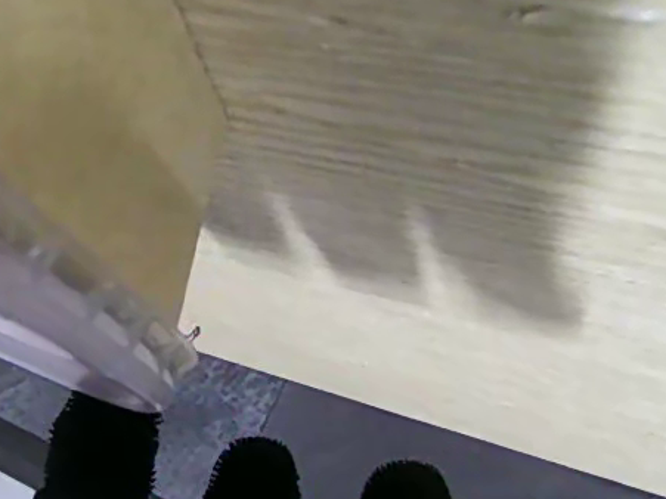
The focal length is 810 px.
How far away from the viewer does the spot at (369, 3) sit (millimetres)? 108 millimetres
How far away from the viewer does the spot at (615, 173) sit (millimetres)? 127 millimetres
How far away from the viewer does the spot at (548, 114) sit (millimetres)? 118 millimetres
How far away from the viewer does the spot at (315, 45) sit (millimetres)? 119 millimetres
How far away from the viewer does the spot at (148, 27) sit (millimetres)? 107 millimetres
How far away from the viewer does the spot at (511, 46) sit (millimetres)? 108 millimetres
